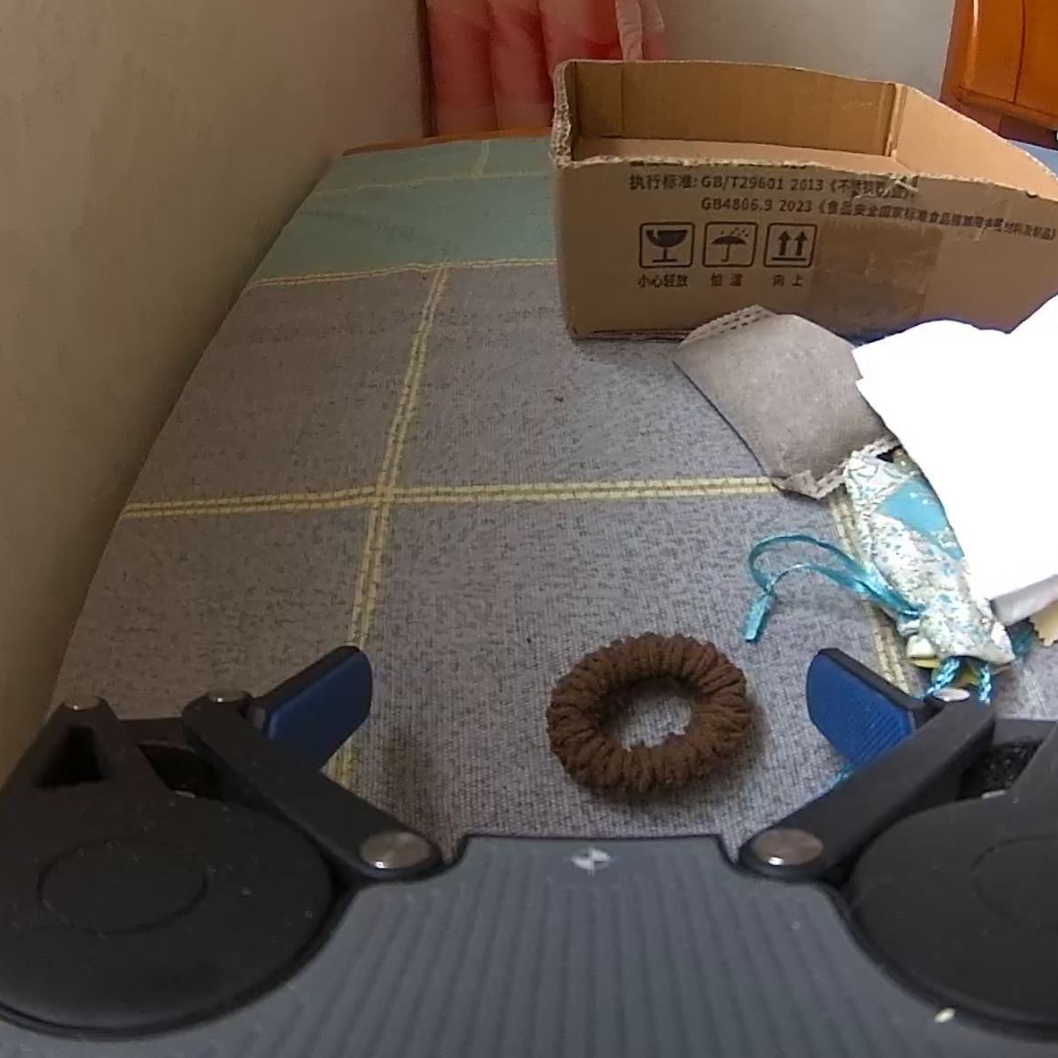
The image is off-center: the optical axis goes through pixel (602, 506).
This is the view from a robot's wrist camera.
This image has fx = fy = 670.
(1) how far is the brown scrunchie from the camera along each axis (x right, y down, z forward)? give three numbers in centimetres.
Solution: -0.1, 4.6, 14.6
